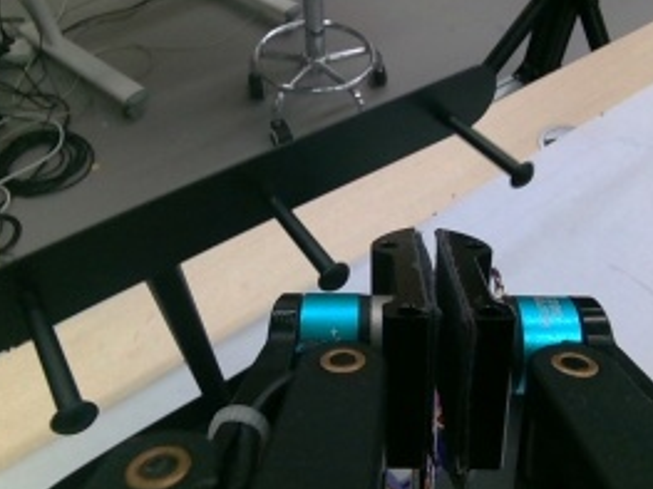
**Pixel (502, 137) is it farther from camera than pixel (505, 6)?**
no

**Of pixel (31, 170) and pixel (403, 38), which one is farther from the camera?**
pixel (403, 38)

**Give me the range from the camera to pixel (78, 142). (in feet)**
4.6

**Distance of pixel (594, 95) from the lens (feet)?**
1.7

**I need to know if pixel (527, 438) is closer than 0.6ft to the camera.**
yes

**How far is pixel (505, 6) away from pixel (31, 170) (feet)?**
5.1

